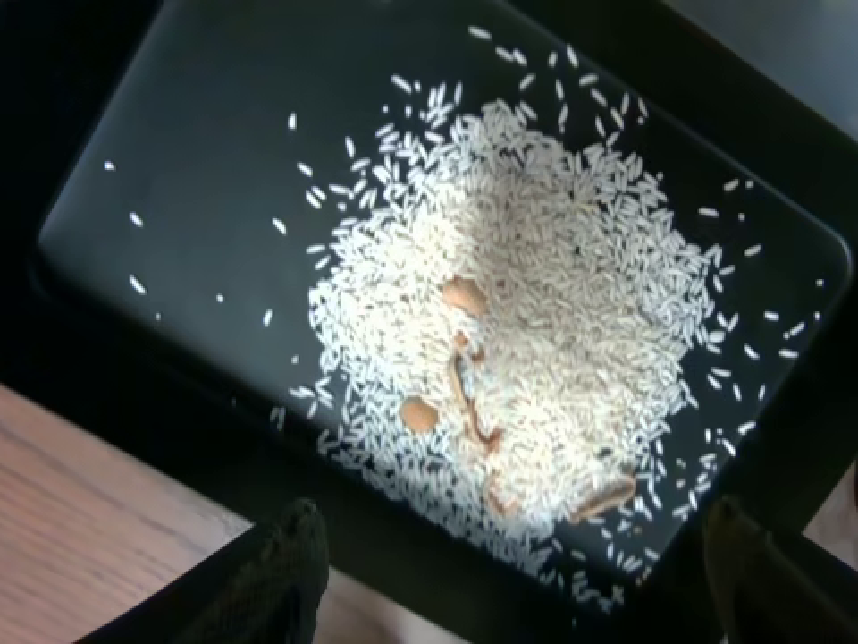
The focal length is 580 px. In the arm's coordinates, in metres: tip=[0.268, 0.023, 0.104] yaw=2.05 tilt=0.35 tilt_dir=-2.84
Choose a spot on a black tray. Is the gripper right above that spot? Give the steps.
Black tray: at (206, 144)
Going straight down, the gripper lands at: (488, 385)
Offset right in the image ≈ -0.095 m
Offset up in the image ≈ 0.080 m
Image right, in the arm's axes = (cos(yaw), sin(yaw)) = (cos(2.05), sin(2.05)) = (-0.461, 0.887)
Image up, in the arm's axes = (-sin(yaw), cos(yaw)) = (-0.887, -0.461)
Move = offset right · image right + offset up · image up = -0.095 · (-0.461, 0.887) + 0.080 · (-0.887, -0.461) = (-0.027, -0.121) m
New position = tip + move = (0.268, 0.023) + (-0.027, -0.121) = (0.241, -0.098) m
Distance to move = √((-0.027)² + (-0.121)²) = 0.124 m
Lined up (within 0.02 m)? 0.124 ≥ 0.02, so no
